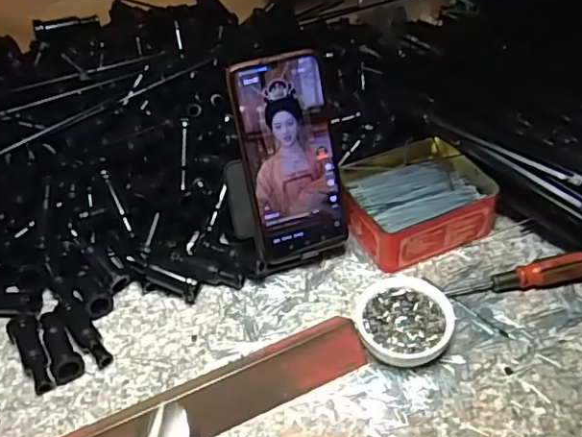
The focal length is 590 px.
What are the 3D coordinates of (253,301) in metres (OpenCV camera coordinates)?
(-0.032, 0.070, 0.502)

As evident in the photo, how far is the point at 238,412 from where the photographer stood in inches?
16.56

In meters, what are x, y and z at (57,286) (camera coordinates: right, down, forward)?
(-0.202, 0.059, 0.510)

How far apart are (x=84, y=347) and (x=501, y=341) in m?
0.33

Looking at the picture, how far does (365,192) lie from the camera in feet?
1.83

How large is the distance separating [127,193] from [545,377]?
0.37m

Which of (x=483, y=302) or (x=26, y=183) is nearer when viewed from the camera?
(x=483, y=302)

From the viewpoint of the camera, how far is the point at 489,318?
47.4 centimetres

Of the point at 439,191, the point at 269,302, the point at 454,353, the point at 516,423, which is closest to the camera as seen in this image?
the point at 516,423

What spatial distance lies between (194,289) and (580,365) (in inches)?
12.04

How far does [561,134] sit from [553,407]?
225 mm

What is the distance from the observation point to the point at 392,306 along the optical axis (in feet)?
1.54

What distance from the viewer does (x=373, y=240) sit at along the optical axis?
510 millimetres

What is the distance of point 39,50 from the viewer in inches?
24.15

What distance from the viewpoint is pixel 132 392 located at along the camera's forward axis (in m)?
0.45

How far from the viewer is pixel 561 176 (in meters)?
0.49

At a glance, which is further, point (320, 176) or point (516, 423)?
point (320, 176)

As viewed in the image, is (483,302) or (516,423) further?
(483,302)

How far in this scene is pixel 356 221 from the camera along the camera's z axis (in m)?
0.53

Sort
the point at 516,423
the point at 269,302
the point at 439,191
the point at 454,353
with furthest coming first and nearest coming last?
the point at 439,191, the point at 269,302, the point at 454,353, the point at 516,423

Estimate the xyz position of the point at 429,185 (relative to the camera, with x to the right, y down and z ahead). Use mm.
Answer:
(131, -31, 559)

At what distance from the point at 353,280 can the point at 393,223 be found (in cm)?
6.2

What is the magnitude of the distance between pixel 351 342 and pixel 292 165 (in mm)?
150
